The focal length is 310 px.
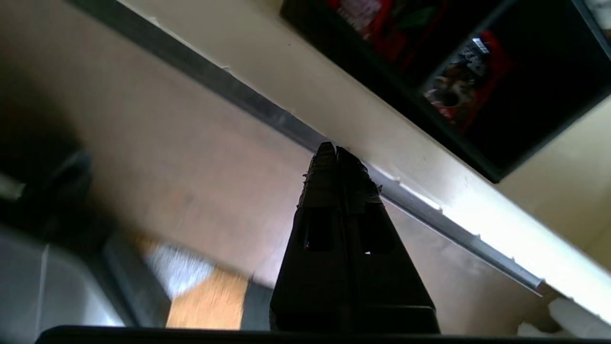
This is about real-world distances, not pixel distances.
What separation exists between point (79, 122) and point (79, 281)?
0.950ft

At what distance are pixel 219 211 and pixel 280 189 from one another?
110 mm

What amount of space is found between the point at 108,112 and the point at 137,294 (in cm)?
28.3

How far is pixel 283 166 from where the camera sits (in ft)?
1.723

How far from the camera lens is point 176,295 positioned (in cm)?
52.2

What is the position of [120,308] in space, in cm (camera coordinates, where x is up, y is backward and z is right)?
(-12.5, -28.2, -17.2)

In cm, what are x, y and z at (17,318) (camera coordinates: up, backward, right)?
(-11.9, -25.0, -23.5)

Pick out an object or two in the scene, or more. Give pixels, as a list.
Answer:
- dark bar handle (247, 102)

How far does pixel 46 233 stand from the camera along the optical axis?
25.7 cm

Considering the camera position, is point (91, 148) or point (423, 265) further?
point (423, 265)

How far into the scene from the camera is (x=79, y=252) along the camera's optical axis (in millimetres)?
261

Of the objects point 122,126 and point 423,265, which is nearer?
point 122,126

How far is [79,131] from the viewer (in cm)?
45.1

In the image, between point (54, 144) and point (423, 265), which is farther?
point (423, 265)

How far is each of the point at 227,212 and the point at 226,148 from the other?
0.360 feet

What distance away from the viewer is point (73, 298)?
0.258 m

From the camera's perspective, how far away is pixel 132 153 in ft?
1.553

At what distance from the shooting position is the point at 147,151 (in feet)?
1.564
